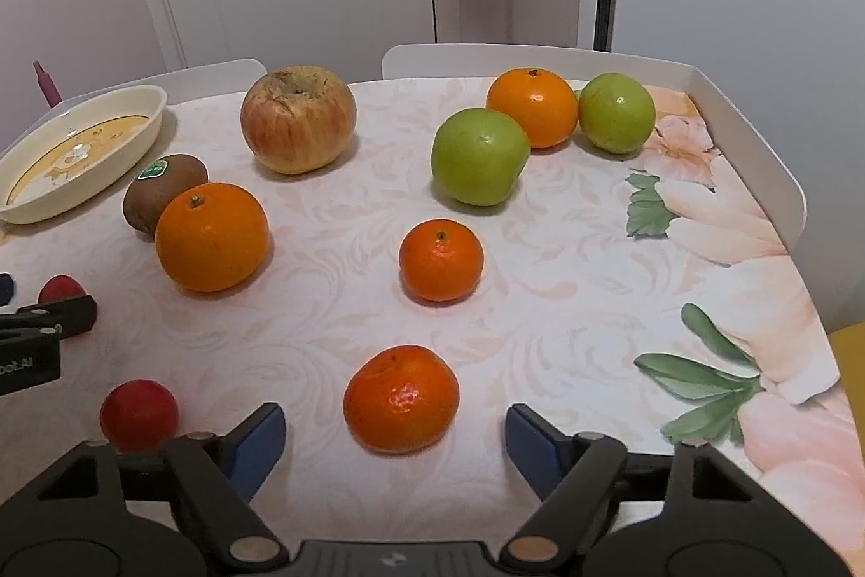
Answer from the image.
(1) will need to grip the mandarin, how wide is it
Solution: 40 millimeters
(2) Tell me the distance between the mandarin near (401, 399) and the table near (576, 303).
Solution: 102 millimeters
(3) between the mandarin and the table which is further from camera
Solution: the table
